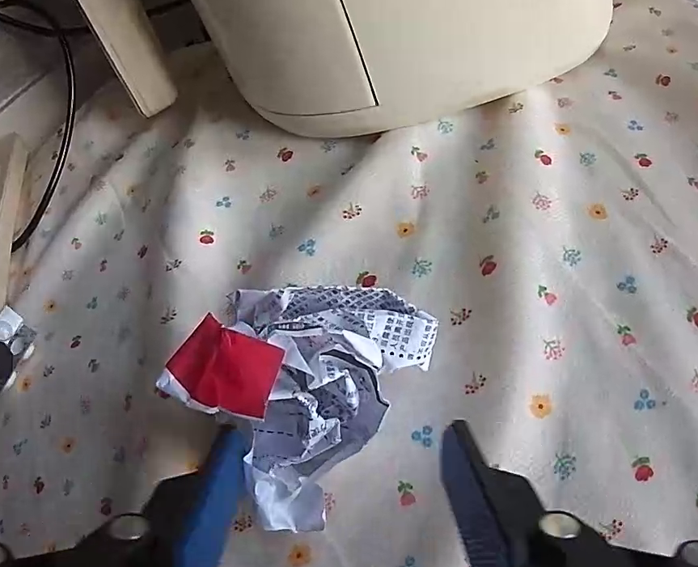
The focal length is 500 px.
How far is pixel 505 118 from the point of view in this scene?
20.4 centimetres

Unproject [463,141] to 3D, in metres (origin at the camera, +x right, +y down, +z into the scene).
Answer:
(0.051, -0.063, 0.210)

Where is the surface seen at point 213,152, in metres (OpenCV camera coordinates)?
(-0.069, -0.068, 0.243)

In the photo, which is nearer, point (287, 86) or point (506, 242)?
point (506, 242)

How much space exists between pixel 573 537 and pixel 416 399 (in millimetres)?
91

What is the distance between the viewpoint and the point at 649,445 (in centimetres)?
12.5

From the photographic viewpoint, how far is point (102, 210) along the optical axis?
26.2cm

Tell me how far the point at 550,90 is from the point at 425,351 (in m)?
0.153

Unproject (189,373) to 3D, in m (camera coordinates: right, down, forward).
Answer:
(-0.037, 0.021, 0.111)

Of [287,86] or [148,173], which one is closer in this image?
[287,86]

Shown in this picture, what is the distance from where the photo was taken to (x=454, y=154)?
0.208m

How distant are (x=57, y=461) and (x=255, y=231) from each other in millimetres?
139

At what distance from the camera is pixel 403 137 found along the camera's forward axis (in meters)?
0.213

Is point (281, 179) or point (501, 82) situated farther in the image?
point (281, 179)

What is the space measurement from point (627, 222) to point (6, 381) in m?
0.288

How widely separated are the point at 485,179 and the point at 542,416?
97mm

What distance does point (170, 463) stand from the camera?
0.164 meters

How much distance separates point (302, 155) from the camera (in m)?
0.233

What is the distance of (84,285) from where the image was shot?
237 mm

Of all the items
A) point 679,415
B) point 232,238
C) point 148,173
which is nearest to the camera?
point 679,415

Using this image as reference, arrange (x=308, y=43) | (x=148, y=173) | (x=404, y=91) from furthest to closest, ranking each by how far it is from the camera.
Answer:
1. (x=148, y=173)
2. (x=404, y=91)
3. (x=308, y=43)

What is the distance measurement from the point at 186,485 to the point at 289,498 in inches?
1.60

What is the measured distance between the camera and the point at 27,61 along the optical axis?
320 millimetres
